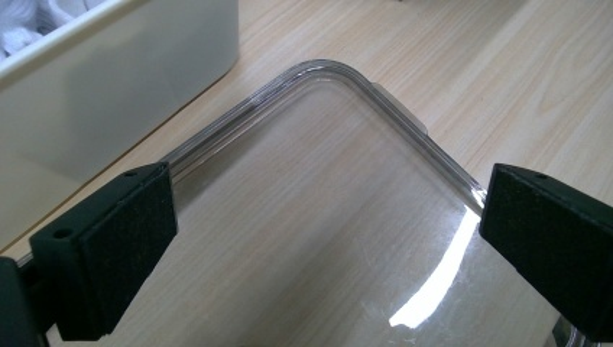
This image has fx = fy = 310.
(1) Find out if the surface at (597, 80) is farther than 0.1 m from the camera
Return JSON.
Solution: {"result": true}
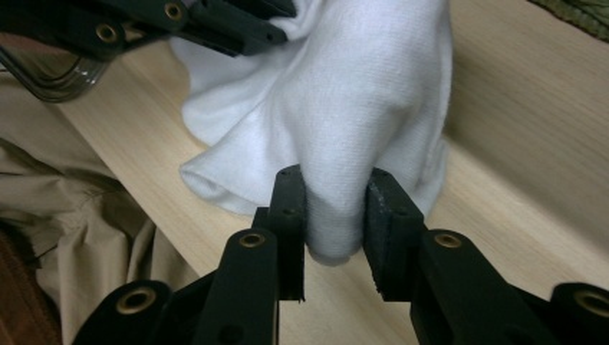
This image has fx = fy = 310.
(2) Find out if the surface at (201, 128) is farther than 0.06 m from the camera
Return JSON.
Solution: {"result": true}
